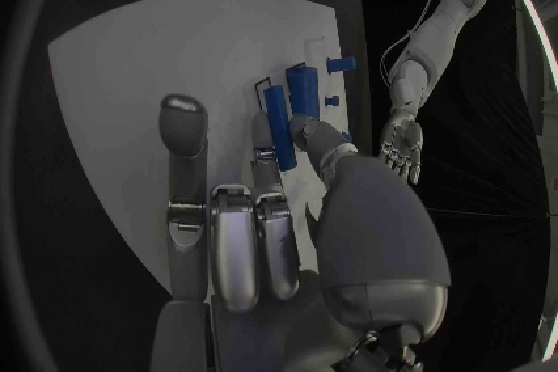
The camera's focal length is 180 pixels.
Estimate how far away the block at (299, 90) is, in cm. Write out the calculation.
Physical size: about 2.5 cm
Edge pixels: (289, 91), (317, 89)
Size in the image = sqrt((317 - 289)^2 + (91 - 89)^2) = 28 px
Distance = focal length * physical size / size in the image = 180 * 2.5 / 28 = 16.1 cm
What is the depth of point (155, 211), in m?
0.078
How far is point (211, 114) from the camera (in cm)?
10.7
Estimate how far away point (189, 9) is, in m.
0.082
